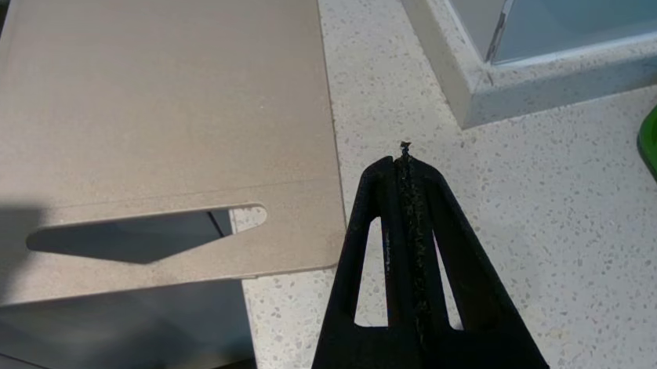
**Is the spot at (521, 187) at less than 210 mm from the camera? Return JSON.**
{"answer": false}

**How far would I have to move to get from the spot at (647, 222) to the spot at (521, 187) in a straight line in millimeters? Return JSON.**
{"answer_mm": 81}

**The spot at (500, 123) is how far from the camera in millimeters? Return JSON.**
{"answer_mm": 344}

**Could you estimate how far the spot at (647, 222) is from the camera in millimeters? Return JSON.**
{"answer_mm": 306}

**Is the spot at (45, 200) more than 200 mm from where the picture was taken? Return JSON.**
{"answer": true}

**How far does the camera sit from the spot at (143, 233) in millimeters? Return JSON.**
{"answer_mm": 331}

